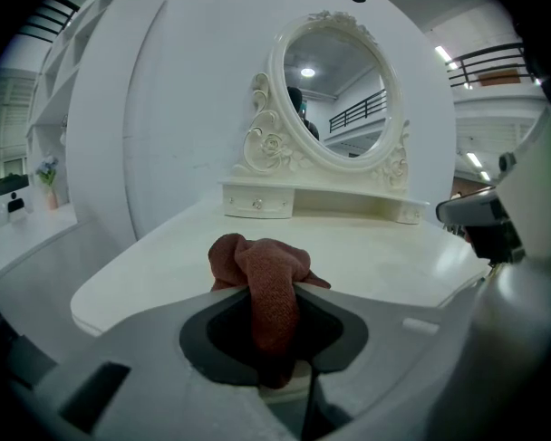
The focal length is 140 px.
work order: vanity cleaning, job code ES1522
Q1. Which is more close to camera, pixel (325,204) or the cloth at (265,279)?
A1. cloth at (265,279)

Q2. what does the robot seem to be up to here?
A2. wiping down a surface with a rag

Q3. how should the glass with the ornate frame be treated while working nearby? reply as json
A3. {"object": "mirror", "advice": "avoid bumping it and only wipe it gently"}

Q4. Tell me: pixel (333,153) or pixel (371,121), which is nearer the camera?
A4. pixel (333,153)

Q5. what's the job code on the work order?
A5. ES1522

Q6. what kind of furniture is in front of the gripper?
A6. a white dressing table

